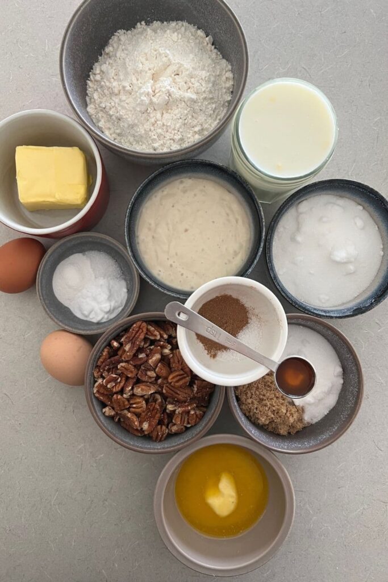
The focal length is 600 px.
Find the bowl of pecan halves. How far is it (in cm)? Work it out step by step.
Location: (147, 387)
Edges: (107, 331), (187, 443)
Size in the image = sqrt((187 - 107)^2 + (443 - 331)^2) = 138 px
True size: about 10.6 cm
Depth = focal length * true size / size in the image = 600 * 10.6 / 138 = 46.1 cm
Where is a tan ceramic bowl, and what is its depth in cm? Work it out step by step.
Location: (237, 546)
Edges: (159, 532), (294, 503)
Size in the image = sqrt((294 - 159)^2 + (532 - 503)^2) = 138 px
True size: about 10.5 cm
Depth = focal length * true size / size in the image = 600 * 10.5 / 138 = 45.7 cm
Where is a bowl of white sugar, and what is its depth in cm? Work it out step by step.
Location: (312, 408)
Edges: (263, 444), (347, 339)
Size in the image = sqrt((347 - 263)^2 + (444 - 339)^2) = 134 px
True size: about 10.4 cm
Depth = focal length * true size / size in the image = 600 * 10.4 / 134 = 46.6 cm
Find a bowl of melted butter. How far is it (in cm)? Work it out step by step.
Location: (224, 505)
Edges: (178, 558), (269, 452)
Size in the image = sqrt((269 - 178)^2 + (558 - 452)^2) = 140 px
True size: about 11.0 cm
Depth = focal length * true size / size in the image = 600 * 11.0 / 140 = 47.1 cm
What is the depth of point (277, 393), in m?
0.462
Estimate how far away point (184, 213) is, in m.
0.461
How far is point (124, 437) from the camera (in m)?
0.455
